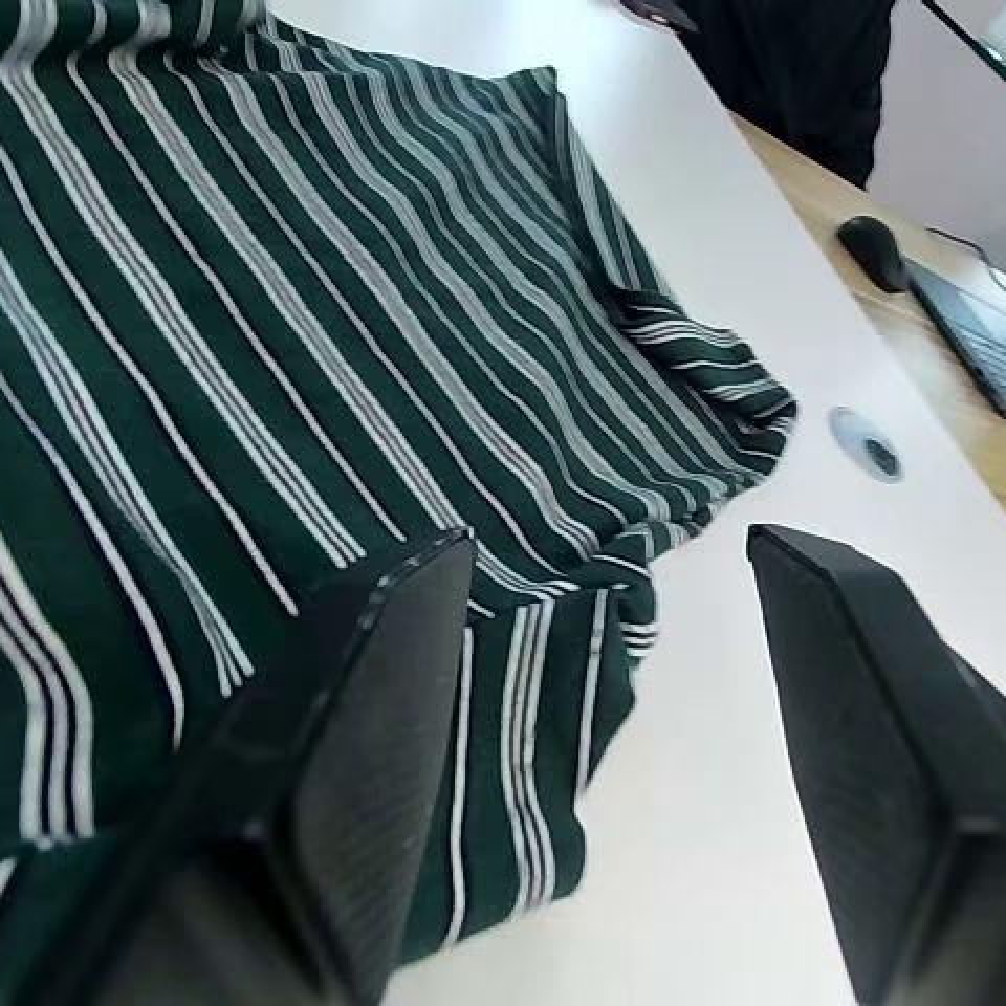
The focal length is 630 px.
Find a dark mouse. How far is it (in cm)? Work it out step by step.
Pixel: (872, 246)
Edges: (853, 219), (904, 290)
Apparent span = √((904 - 853)² + (290 - 219)²) = 87 px
Physical span ≈ 8.3 cm
Distance = focal length × physical span / apparent span = 630 × 8.3 / 87 = 60.1 cm
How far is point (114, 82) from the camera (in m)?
0.22
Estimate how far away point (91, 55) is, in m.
0.22
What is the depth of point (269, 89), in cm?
25.9
